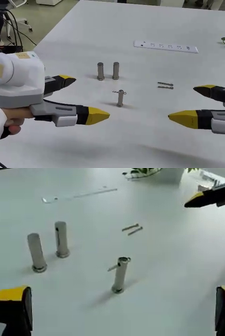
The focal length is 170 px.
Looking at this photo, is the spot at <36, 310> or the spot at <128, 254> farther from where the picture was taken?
spot at <128, 254>
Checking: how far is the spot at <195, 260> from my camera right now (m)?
0.33
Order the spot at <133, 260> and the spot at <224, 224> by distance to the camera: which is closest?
spot at <133, 260>
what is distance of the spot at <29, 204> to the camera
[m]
0.45
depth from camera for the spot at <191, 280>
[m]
0.28
